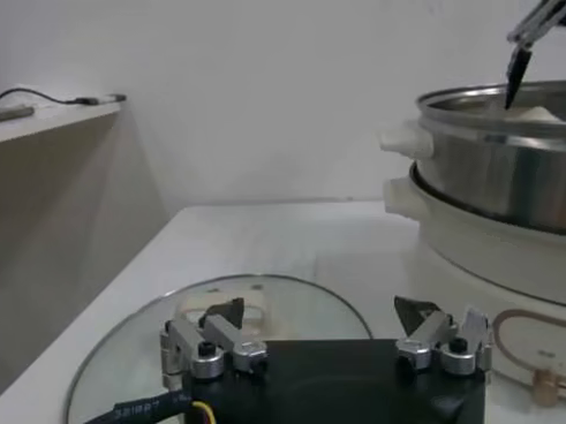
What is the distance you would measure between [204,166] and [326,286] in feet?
1.249

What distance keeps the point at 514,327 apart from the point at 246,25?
0.583 meters

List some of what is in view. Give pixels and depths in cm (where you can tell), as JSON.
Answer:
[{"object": "shiny steamer", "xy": [538, 161], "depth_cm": 23.5}, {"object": "round glass lid", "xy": [148, 358]}]

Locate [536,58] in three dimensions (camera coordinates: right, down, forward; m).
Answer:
(0.408, -0.247, 0.586)

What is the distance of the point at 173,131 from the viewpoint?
71.8cm

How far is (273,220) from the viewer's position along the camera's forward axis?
66.8 centimetres

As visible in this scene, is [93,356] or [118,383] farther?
[93,356]

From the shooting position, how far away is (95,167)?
76.0 cm

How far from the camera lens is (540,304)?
26.9cm

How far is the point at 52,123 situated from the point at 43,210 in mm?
314

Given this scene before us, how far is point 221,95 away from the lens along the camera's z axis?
682mm

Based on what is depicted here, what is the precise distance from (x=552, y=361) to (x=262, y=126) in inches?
21.86

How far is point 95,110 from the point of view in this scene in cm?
65.0

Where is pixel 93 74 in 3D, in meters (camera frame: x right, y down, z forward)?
(-0.340, -0.248, 0.697)

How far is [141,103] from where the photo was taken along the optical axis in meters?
0.705

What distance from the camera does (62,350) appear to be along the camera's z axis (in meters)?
0.401

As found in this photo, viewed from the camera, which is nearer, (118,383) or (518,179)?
(518,179)

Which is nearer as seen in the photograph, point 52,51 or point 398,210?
point 398,210
